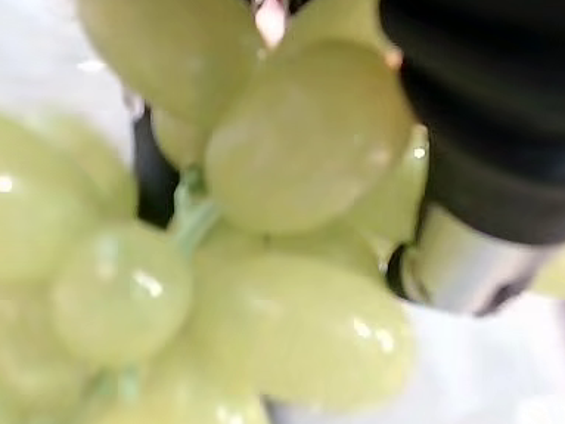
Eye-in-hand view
- Give an estimate of the distance between pixel x=549, y=260 and pixel x=524, y=213. Report lengths in centimeters.
- 1.6 centimetres
- distance from camera to pixel x=223, y=104?
1: 75.7 centimetres
2: 35.5 centimetres
3: 16.6 centimetres
4: 7.8 centimetres
- 4
- what is distance of pixel x=493, y=302 to the camera
1: 16.5 centimetres
2: 8.1 centimetres
3: 4.0 centimetres
4: 2.0 centimetres
- 2
- Find the distance between pixel x=229, y=98 and the camera.
1: 7.7 centimetres
2: 26.9 centimetres
3: 4.1 centimetres
4: 14.4 centimetres
- 1
- In this picture, how far from the camera is pixel x=549, y=260?
1: 3.6 centimetres
2: 7.3 centimetres
- 2
